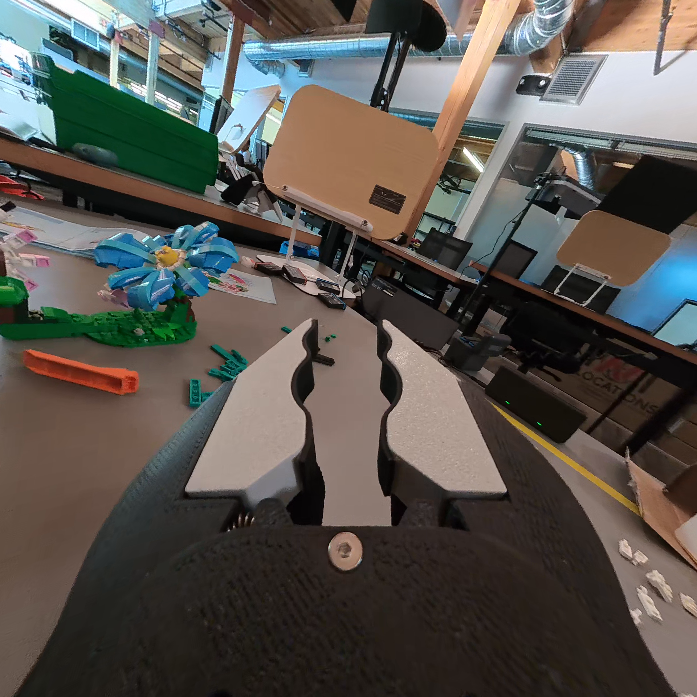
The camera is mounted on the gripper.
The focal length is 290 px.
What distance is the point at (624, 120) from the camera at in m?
2.79 meters.
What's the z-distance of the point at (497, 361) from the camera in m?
3.22 meters.
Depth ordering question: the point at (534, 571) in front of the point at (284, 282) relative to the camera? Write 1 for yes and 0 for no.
1
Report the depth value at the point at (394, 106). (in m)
4.40 meters.
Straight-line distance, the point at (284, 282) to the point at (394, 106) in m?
5.22 meters.
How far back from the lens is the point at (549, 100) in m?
3.13 meters.
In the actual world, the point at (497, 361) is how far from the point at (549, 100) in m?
2.84 meters.
